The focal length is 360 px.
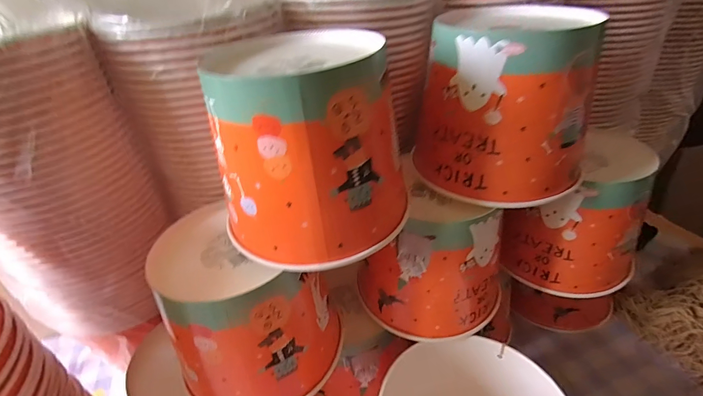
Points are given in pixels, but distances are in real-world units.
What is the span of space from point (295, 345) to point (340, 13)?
0.29 meters

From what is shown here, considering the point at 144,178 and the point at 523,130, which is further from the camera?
the point at 144,178

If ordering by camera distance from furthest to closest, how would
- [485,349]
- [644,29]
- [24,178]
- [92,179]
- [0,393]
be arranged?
[644,29]
[485,349]
[92,179]
[24,178]
[0,393]

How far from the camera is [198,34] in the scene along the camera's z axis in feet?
0.94

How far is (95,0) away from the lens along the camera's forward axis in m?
0.30

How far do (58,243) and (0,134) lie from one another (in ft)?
0.35

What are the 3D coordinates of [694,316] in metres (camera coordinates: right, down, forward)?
(0.420, 0.145, 0.446)

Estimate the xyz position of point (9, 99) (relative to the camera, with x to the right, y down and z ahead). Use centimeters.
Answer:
(-24.9, -7.2, 26.5)

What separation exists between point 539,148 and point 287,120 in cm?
19.8

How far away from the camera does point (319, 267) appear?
260 millimetres

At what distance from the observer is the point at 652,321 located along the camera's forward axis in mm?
484

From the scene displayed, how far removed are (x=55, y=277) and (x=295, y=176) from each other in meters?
0.29

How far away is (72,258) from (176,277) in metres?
0.14

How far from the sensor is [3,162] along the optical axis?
0.928 feet

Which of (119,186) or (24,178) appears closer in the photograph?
(24,178)

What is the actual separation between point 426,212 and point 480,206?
0.05 meters

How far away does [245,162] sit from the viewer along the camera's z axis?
0.24 meters

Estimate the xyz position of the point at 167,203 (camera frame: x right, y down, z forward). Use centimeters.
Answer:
(-20.3, 0.6, 40.1)

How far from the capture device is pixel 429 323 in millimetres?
353

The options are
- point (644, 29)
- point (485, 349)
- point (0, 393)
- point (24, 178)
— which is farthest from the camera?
point (644, 29)

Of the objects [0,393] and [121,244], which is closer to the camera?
[0,393]

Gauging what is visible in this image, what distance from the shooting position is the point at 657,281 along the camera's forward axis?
0.56 meters

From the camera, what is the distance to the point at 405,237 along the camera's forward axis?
319mm
